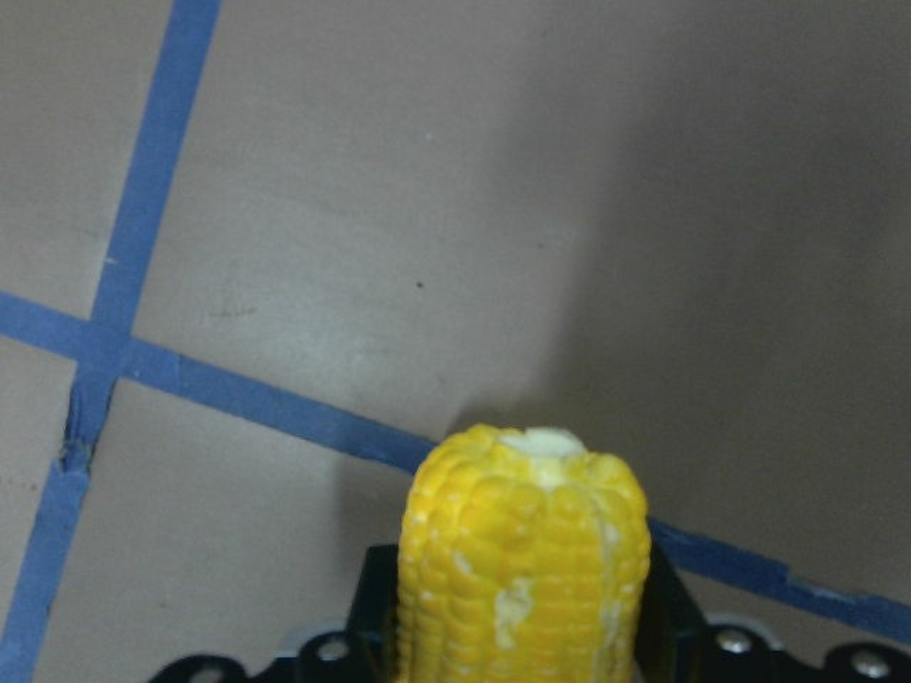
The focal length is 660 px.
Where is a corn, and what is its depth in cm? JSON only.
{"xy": [523, 547], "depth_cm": 11.9}
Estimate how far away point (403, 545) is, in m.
0.131
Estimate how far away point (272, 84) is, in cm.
15.0
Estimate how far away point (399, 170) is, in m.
0.152
